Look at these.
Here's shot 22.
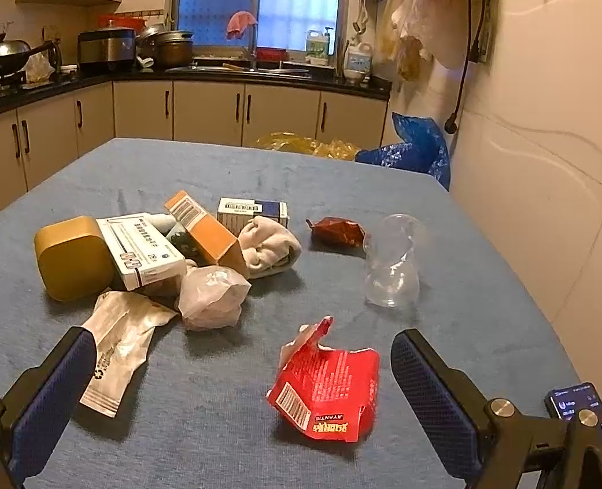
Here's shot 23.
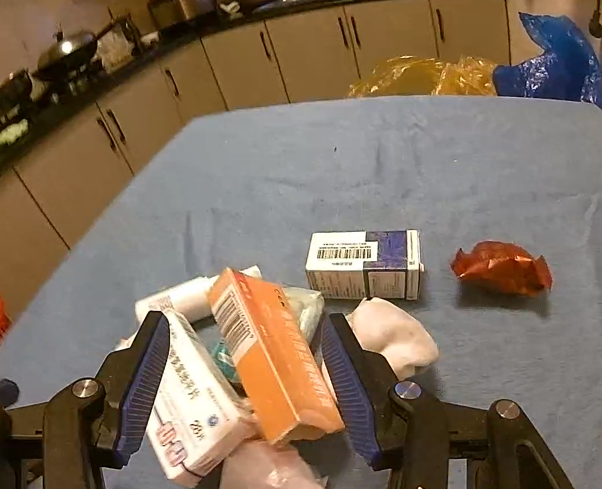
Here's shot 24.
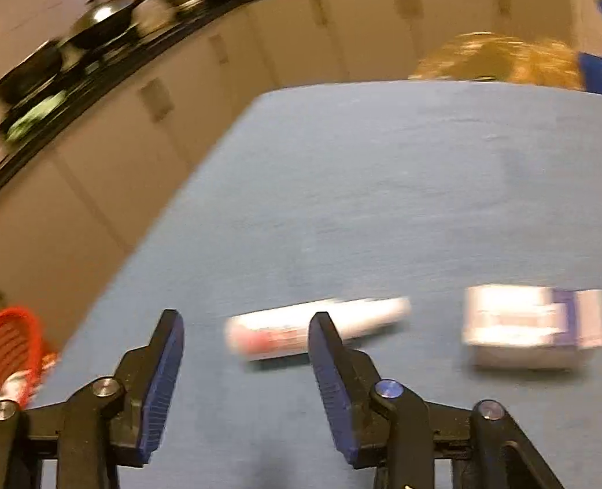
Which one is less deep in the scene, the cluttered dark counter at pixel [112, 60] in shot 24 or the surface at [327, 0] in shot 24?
cluttered dark counter at pixel [112, 60] in shot 24

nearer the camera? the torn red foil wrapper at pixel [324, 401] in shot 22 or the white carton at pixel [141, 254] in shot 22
torn red foil wrapper

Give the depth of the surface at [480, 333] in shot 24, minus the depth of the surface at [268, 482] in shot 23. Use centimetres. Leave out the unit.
3.4

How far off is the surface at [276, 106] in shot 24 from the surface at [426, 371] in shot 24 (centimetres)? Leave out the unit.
39.0

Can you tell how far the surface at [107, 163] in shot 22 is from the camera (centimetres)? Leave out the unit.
53.9

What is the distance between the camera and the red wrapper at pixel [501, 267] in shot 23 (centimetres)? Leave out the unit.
20.6

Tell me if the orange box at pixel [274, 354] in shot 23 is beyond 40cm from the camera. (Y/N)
N

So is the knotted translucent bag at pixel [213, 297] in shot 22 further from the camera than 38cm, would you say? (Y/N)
N

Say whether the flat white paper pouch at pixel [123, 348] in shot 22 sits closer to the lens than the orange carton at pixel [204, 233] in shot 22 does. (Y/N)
Y

